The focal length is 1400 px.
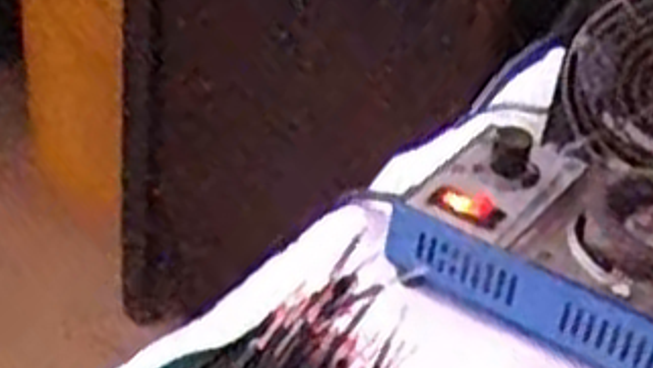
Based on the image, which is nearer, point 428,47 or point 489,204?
point 489,204

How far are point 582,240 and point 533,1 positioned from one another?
382 millimetres

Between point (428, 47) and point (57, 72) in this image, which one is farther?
point (57, 72)

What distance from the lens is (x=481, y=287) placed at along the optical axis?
594 millimetres

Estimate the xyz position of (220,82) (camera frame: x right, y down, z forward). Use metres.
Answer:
(-0.091, -0.088, 1.213)

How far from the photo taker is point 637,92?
689mm

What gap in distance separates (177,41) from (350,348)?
2.361ft

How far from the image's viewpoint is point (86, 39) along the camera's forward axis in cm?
137.5

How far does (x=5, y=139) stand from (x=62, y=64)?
9.4 centimetres

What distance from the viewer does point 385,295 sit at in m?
0.55

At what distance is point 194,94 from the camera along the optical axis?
4.034ft

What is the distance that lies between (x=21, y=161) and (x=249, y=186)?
0.31 m

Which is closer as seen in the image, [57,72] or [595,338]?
[595,338]

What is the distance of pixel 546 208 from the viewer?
618 mm

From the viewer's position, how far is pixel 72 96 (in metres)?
1.39

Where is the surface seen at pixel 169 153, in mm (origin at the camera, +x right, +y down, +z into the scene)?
(-142, -28, 1265)

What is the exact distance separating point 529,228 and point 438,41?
1.309 feet

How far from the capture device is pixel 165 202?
1276mm

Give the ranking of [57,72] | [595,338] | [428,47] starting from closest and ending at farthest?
[595,338], [428,47], [57,72]

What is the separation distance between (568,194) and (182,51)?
2.142ft

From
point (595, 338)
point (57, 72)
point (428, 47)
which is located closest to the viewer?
point (595, 338)

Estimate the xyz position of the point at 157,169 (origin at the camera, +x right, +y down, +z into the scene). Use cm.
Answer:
(-15.5, -1.3, 128.5)

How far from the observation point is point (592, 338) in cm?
58.0
